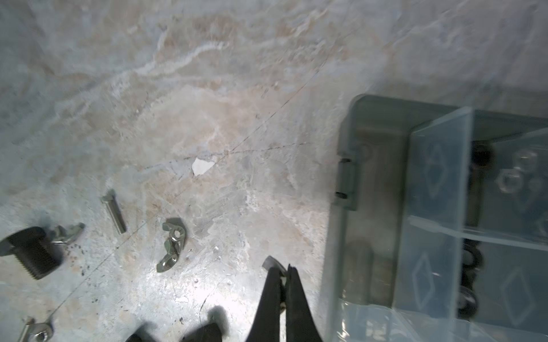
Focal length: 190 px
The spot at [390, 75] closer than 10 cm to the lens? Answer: nope
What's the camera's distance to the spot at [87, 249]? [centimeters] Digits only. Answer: 17.3
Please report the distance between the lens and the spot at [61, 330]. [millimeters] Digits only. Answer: 170
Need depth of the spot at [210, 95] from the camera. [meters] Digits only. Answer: 0.180
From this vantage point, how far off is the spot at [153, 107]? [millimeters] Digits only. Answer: 179
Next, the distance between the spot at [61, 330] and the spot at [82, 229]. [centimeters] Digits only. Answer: 8.3
